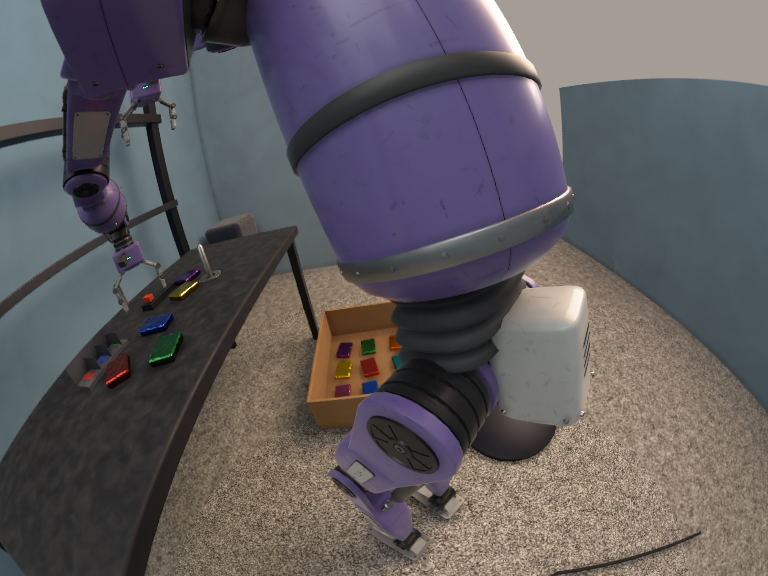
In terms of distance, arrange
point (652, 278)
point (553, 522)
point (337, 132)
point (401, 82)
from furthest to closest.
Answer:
point (652, 278), point (553, 522), point (337, 132), point (401, 82)

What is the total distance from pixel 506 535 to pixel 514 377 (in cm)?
89.9

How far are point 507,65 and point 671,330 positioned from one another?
7.136 ft

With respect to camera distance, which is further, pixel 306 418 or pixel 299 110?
pixel 306 418

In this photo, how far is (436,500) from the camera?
2.488 feet

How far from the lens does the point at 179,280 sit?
3.219 feet

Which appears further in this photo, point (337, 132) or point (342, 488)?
point (342, 488)

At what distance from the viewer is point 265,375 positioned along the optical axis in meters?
1.537

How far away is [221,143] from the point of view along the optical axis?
215.4cm

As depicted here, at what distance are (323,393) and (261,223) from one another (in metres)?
1.867

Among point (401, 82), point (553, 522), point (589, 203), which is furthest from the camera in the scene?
point (589, 203)

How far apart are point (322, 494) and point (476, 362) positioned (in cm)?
103.1

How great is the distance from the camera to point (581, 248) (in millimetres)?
2406

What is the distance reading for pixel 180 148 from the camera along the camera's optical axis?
181.0 centimetres

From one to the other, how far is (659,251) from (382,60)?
235.3 centimetres

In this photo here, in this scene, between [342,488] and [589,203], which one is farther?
[589,203]

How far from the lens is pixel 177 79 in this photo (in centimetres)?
160.7

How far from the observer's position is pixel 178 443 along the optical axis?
38.6 cm

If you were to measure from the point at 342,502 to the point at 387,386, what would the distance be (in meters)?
0.955

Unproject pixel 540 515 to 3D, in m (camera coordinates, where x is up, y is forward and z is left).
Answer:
(-0.782, 0.690, -0.538)

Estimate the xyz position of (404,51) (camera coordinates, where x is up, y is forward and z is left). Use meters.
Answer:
(0.126, 0.121, -0.011)

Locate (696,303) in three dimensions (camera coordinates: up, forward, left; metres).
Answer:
(-0.100, 1.109, -2.015)

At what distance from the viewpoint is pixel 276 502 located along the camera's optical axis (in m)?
0.865
